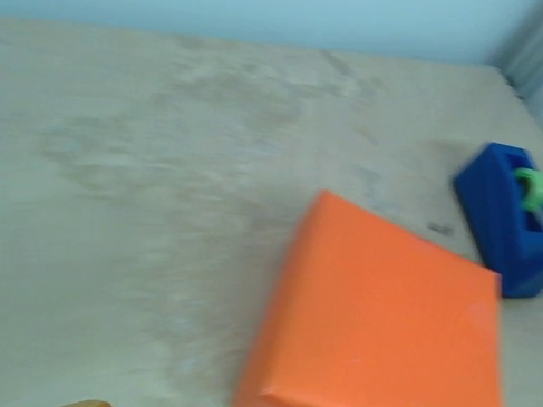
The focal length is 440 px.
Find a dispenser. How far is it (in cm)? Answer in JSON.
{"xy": [515, 221], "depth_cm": 41.8}
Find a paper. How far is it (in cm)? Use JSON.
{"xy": [387, 349], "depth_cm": 26.0}
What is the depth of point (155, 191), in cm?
33.7
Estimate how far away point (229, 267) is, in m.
0.33
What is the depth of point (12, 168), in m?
0.30
